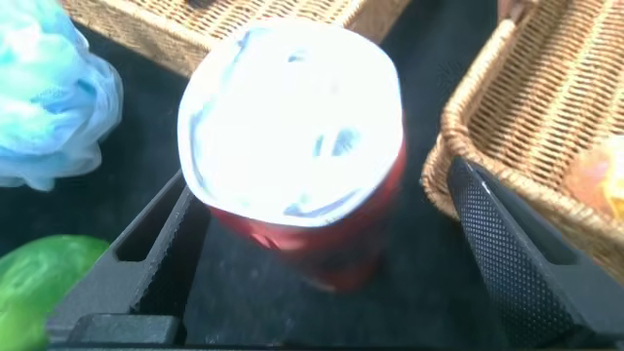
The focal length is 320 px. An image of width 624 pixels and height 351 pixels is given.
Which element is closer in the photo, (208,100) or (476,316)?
(208,100)

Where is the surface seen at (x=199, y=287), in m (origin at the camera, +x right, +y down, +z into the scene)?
(-0.072, 0.070, 0.205)

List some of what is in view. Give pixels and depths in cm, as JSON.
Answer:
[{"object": "can", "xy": [302, 175], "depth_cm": 8.0}]

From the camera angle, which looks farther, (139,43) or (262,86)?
(139,43)

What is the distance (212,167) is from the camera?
0.082 metres

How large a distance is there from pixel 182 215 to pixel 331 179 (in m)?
0.044

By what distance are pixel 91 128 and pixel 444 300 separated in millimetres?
253

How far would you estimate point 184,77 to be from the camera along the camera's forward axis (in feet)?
0.910

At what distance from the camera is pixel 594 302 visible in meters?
0.067

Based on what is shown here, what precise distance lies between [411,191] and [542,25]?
160mm

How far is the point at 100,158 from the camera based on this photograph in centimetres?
23.4

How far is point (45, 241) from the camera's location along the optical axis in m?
0.179

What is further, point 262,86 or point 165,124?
point 165,124

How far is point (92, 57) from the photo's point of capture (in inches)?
9.19

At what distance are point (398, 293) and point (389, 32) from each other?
0.205 meters

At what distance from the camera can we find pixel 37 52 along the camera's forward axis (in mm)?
187

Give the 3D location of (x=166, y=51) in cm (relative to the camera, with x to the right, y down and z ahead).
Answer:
(-11.7, -10.4, 25.6)

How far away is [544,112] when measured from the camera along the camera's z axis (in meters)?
0.209
